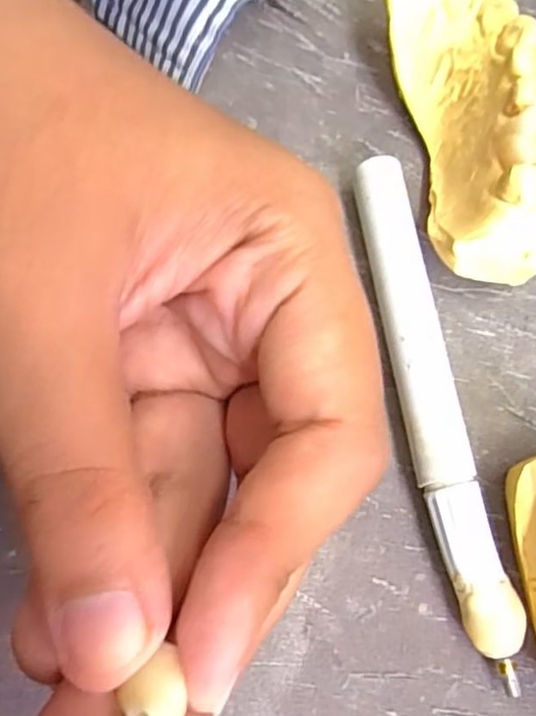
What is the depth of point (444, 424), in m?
0.134
